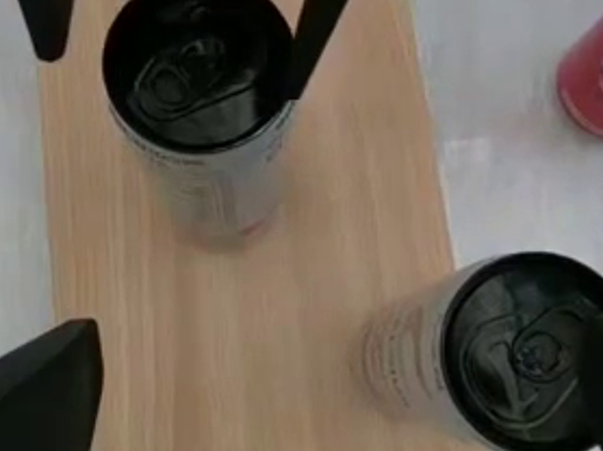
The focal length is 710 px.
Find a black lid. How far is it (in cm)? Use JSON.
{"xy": [525, 302], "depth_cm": 19.1}
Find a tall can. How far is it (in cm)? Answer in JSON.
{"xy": [198, 44], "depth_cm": 19.8}
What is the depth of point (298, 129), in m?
0.357
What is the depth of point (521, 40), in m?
0.420
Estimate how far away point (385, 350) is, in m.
0.255
